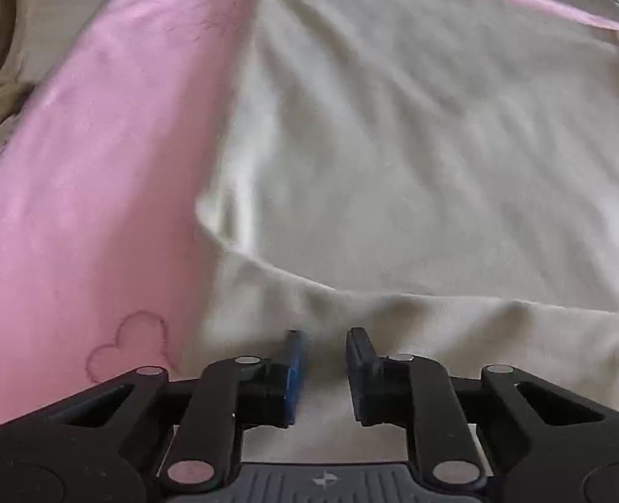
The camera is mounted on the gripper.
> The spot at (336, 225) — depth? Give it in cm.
20.3 centimeters
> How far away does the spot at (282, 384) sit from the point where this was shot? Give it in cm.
10.0 centimeters
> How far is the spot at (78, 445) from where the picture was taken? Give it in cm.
6.3 centimeters
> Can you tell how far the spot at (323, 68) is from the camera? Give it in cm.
26.4 centimeters
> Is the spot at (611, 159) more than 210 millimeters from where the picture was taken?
Yep
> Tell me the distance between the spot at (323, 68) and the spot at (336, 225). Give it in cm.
11.8 centimeters
